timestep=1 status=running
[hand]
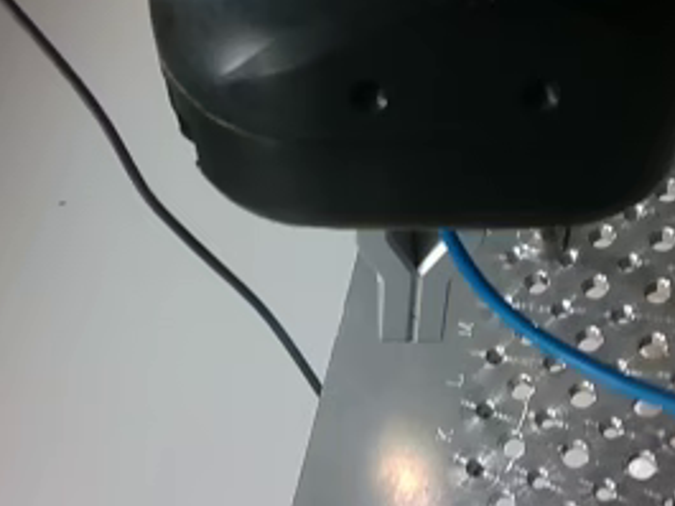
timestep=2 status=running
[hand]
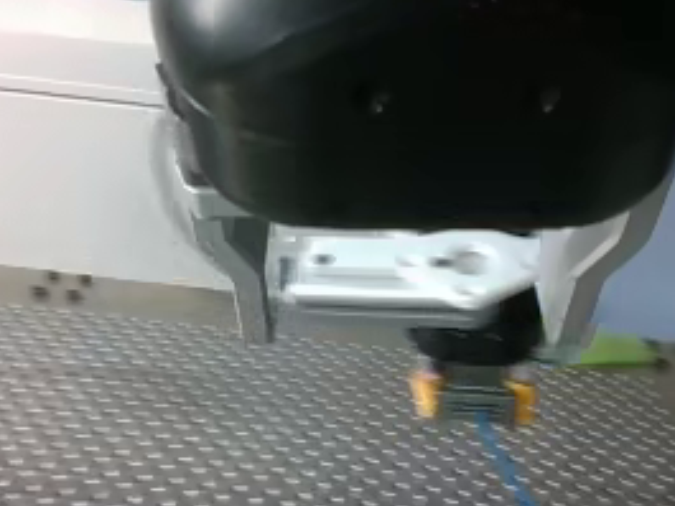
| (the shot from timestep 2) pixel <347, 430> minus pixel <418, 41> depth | 0.5 m |
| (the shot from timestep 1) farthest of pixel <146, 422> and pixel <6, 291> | Pixel <6, 291> |
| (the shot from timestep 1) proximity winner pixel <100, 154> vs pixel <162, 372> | Pixel <162, 372> |
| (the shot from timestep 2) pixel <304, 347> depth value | 0.6 m |
